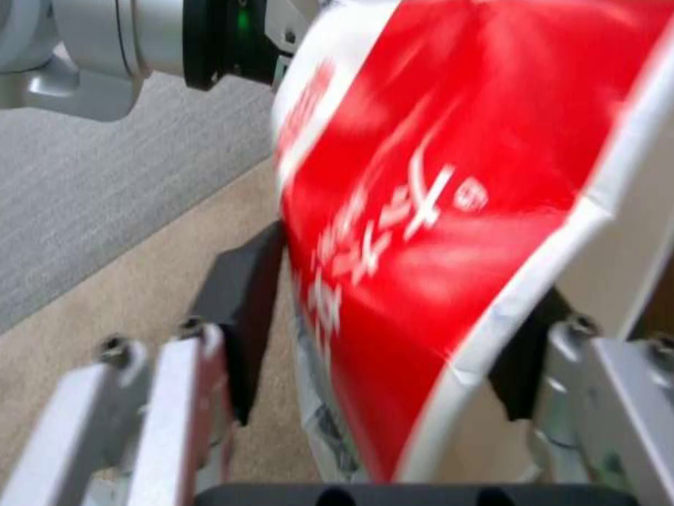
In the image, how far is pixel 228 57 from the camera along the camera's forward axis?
0.191 metres

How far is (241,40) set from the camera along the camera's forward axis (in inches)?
7.32

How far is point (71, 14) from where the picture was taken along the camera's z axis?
16.3 centimetres

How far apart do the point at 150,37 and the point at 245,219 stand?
552 millimetres

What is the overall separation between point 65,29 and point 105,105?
33 millimetres

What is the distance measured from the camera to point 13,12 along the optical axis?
15.5 cm

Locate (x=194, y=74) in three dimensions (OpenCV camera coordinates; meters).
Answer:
(-0.076, -0.071, 0.188)

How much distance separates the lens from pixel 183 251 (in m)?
0.735

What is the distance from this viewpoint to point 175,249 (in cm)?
73.9

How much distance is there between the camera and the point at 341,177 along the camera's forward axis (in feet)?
0.368

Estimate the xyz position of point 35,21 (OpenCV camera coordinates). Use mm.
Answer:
(-135, -78, 160)

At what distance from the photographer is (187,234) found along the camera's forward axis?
0.755 meters

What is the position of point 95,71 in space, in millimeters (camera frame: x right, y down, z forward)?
(-124, -70, 183)

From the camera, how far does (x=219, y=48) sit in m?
0.185
